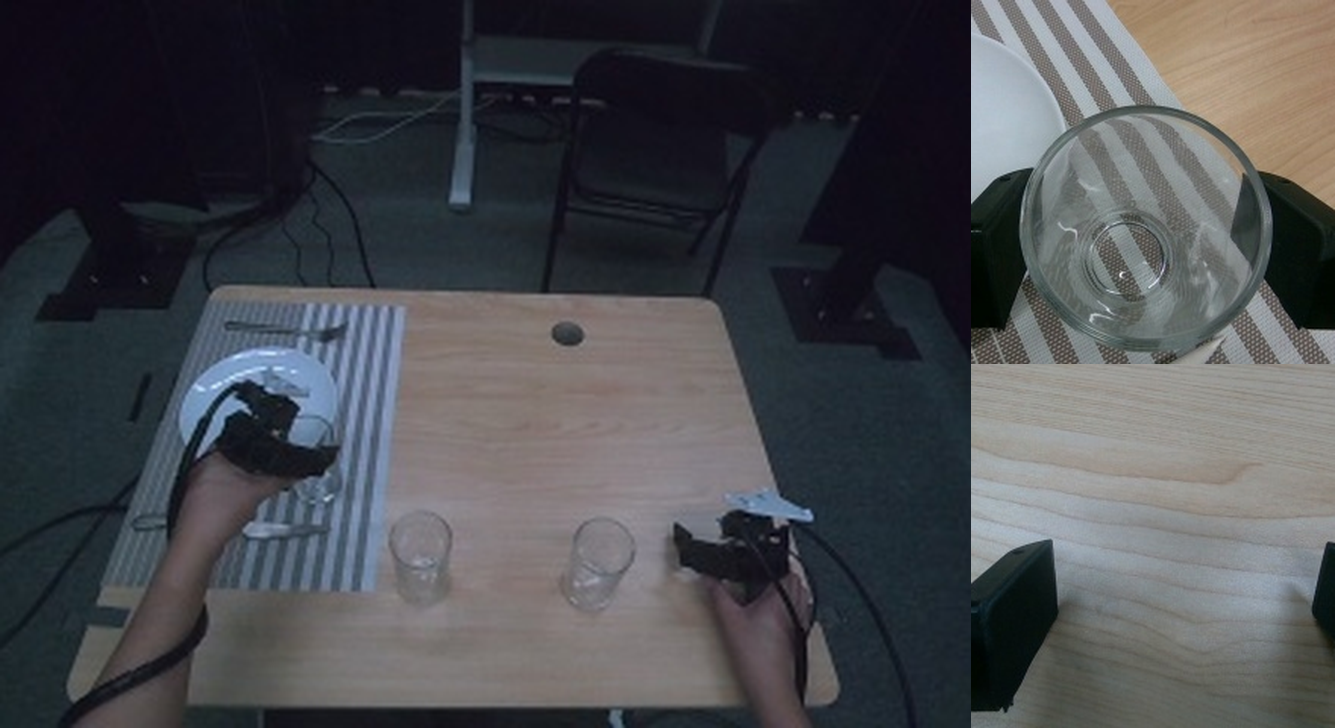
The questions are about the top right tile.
From this vantage point, how far off is the spot at (1208, 38)?
=> Around 24.5 centimeters.
From this vantage point, how far off is the placemat at (1038, 46)?
=> Around 22.8 centimeters.
From this vantage point, how far off is the spot at (1332, 313)?
=> Around 8.1 centimeters.
